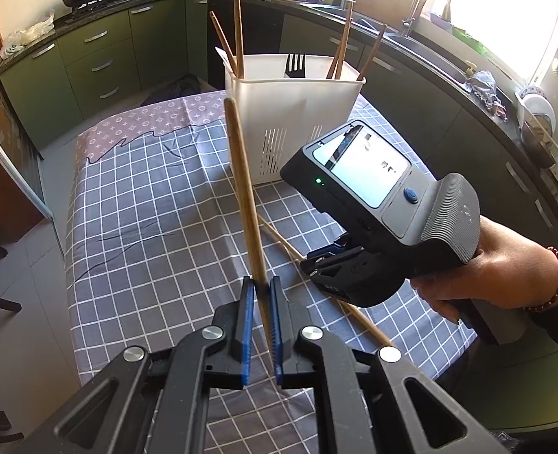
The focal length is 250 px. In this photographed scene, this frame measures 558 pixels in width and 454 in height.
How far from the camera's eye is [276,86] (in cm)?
19.9

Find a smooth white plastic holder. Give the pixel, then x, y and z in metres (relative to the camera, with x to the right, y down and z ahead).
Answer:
[291, 120], at (0.014, -0.111, 0.244)

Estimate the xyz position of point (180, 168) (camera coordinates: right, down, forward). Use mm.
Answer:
(-138, -82, 326)

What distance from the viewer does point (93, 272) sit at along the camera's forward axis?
0.233 m

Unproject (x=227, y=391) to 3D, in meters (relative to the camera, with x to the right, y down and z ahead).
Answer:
(-0.047, 0.160, 0.202)

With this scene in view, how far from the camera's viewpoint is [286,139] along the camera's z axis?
27.0 cm

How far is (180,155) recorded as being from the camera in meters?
0.339

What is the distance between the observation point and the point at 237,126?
4.32 inches

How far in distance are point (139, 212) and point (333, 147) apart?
0.250 m

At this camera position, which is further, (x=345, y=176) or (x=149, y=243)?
(x=149, y=243)

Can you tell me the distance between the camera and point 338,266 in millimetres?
180

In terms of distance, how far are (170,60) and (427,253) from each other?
1.951m

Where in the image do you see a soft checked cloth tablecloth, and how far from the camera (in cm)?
[148, 217], 28.1 cm

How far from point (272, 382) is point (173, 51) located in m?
1.939

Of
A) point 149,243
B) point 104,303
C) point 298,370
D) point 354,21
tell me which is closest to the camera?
point 298,370

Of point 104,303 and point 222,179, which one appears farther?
point 222,179

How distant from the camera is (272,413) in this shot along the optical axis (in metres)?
0.197

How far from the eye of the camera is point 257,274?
120 millimetres

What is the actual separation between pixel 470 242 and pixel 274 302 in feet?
0.370
